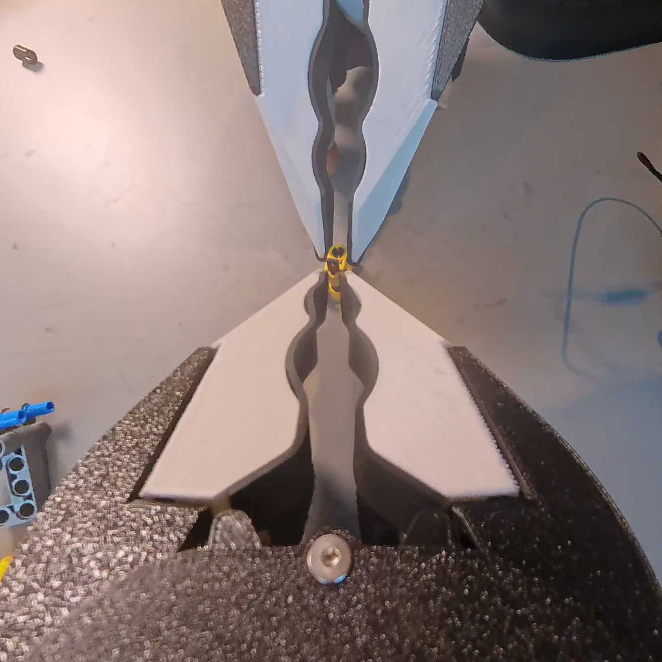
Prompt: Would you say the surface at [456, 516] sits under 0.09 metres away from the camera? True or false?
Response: True

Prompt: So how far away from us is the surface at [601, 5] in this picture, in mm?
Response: It's 213 millimetres away.

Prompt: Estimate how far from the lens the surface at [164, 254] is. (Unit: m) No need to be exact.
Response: Roughly 0.18 metres from the viewpoint.

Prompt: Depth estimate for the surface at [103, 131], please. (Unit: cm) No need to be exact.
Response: Approximately 20 centimetres.

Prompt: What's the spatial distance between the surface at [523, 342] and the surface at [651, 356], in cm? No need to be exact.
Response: 6 centimetres

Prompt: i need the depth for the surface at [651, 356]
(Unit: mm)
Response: Roughly 168 millimetres.

